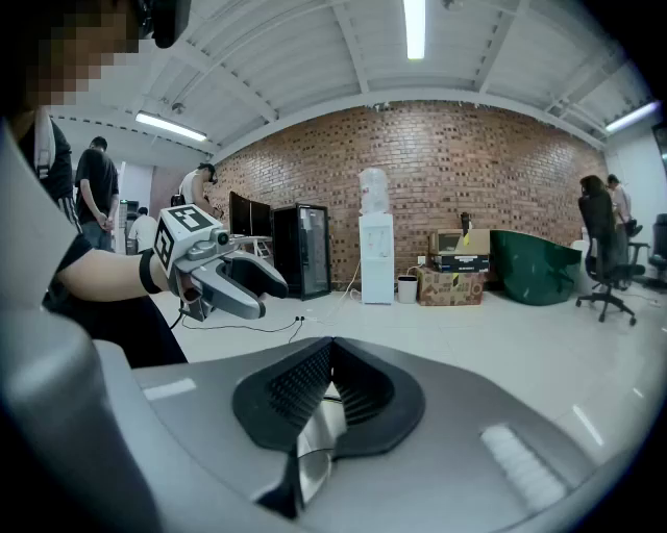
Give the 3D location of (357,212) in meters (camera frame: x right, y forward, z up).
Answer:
(0.282, 1.779, 0.566)

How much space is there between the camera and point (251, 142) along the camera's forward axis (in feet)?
6.918

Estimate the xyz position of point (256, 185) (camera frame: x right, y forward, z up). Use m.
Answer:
(-1.194, 2.163, 1.173)

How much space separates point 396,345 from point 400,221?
51.41 inches

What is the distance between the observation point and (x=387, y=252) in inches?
52.85

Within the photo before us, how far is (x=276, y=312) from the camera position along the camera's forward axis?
1.375 m

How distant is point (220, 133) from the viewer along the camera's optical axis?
2.016 m

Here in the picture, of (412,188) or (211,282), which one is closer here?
(211,282)

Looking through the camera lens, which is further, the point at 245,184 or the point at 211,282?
the point at 245,184

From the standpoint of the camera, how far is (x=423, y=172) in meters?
1.489

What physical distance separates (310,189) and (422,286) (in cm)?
171.0

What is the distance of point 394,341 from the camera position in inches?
33.71

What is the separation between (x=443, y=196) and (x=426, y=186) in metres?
0.214

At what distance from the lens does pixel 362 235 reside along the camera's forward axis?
1.399 metres

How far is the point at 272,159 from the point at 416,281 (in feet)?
8.185

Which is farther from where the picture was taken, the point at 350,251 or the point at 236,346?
the point at 350,251

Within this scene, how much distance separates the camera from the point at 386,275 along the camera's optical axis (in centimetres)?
137.6
